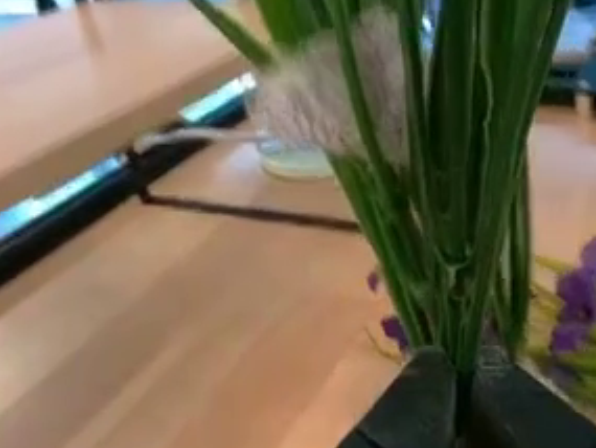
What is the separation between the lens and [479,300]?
0.103 meters

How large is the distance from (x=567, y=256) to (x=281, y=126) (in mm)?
314

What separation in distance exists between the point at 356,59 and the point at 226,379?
0.835 ft

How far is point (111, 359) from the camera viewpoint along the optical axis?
0.365 metres

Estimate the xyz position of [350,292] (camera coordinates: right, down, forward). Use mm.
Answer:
(31, 39, 384)

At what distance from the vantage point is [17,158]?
0.205 m

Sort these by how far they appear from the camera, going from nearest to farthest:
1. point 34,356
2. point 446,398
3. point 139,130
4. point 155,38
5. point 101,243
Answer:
1. point 446,398
2. point 139,130
3. point 155,38
4. point 34,356
5. point 101,243

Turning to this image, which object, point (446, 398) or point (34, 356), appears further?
point (34, 356)

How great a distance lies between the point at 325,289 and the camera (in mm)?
388

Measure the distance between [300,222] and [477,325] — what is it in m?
0.367

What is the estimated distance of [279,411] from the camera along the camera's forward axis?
12.05 inches

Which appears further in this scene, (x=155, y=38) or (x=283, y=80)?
(x=155, y=38)

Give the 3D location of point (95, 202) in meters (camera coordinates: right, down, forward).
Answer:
(-0.149, -0.016, 0.526)

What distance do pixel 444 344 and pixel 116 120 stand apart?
0.160 m

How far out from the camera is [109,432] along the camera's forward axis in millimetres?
314

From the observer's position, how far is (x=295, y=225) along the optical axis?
1.537ft

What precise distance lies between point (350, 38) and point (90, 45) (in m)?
0.275

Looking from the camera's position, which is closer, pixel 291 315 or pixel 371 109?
pixel 371 109

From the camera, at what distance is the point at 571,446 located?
6.7 centimetres

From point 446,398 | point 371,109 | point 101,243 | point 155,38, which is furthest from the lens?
point 101,243

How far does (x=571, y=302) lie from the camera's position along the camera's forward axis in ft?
0.791

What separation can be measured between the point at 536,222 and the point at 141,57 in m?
0.259

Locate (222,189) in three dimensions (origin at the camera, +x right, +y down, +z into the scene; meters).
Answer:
(-0.057, -0.026, 0.544)
